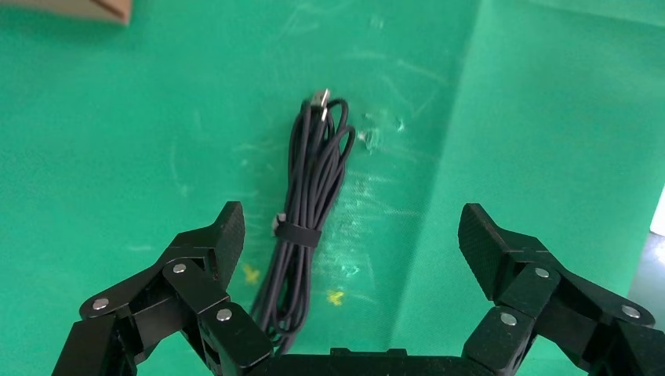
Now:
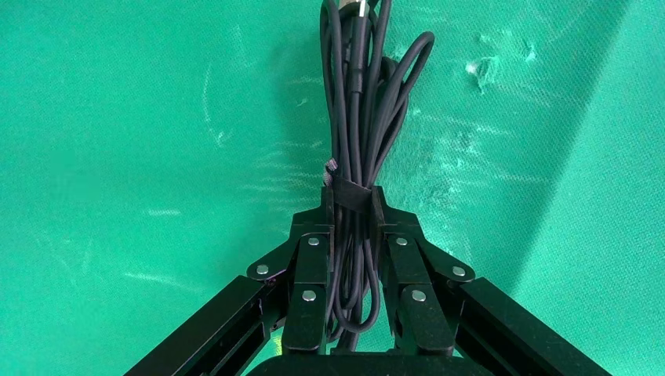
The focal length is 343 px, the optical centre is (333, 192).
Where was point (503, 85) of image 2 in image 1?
[384, 148]
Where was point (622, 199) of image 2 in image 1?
hidden
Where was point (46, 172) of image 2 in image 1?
[43, 219]
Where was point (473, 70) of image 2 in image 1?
[362, 138]
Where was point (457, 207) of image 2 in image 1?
[359, 235]
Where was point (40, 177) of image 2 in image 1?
[38, 223]
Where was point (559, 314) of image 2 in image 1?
[439, 311]
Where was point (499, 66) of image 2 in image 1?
[380, 134]
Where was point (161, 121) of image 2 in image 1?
[137, 178]
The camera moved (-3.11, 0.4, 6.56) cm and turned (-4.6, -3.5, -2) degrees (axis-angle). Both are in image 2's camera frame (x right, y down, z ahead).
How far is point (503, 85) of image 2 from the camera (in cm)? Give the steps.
Match in image 1: (384, 148)
Lens distortion: small
Without the rotation = (384, 148) rotated by (4.6, 3.5, 2) degrees = (409, 121)
Shift in x = 409 - 503 = -94 px
Pixels from centre = 409 - 333 = 76 px
Depth = (focal length * move right - pixels from centre * move ahead) / shift = (343 * (-3.11) - 76 * 6.56) / (-94) = (-1066.73 - 498.56) / (-94) = -1565.29 / (-94) = 16.7 cm
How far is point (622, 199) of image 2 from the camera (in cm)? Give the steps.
Match in image 1: hidden, so can't triangulate
Depth by eye ~ 16.4 cm
